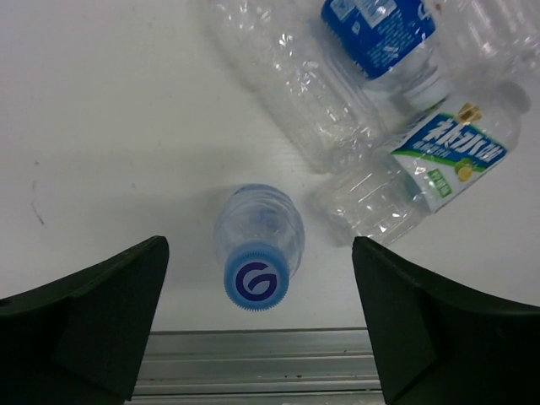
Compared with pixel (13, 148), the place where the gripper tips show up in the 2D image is lower.
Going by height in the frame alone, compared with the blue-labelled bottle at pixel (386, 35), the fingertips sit lower.
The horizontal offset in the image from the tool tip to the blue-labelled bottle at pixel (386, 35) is 8.9 cm right.
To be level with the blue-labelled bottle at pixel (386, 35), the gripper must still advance 16.2 cm.
